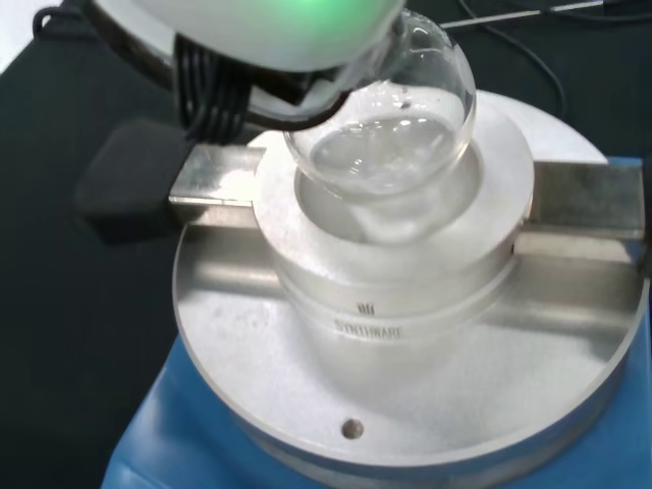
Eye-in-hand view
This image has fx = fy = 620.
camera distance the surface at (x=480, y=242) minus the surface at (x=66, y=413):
-11.0 cm
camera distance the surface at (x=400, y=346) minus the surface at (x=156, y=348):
-11.0 cm
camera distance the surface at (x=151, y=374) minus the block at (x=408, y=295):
11.4 cm
